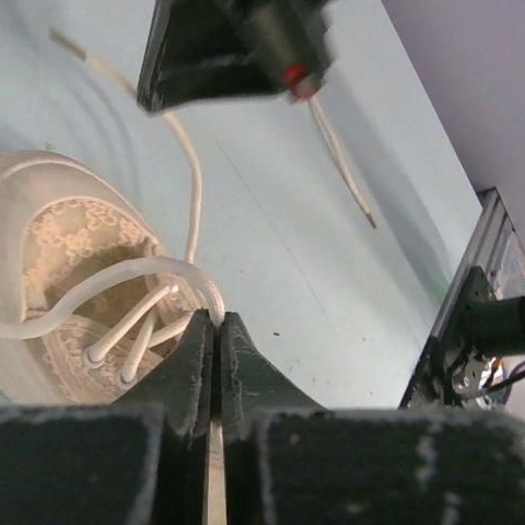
Put a dot at the midpoint of the thin dark scratch at <234, 166> and the shoe at <31, 224>: is the thin dark scratch at <234, 166> to the dot's right or left?
right
For someone standing across from the camera and looking straight back at it, is the shoe at <31, 224> to the left or right of the thin dark scratch at <234, 166>?
right
